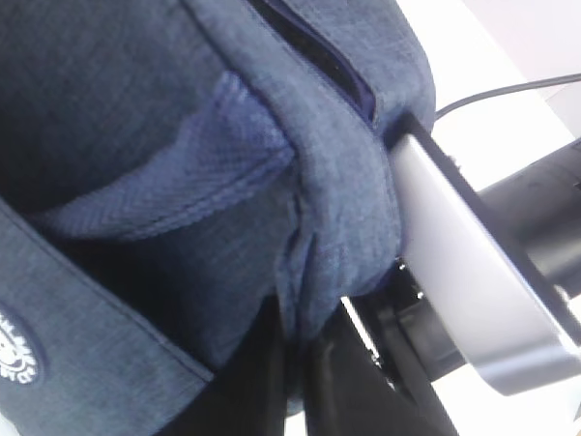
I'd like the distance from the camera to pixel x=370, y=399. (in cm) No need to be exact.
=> 8 cm
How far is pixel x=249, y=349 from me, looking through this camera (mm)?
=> 91 mm
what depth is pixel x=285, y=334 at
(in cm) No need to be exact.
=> 10 cm
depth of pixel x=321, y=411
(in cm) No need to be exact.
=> 8 cm
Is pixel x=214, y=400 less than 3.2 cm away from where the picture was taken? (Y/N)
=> N
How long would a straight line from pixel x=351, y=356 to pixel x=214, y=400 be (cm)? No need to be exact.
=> 3 cm
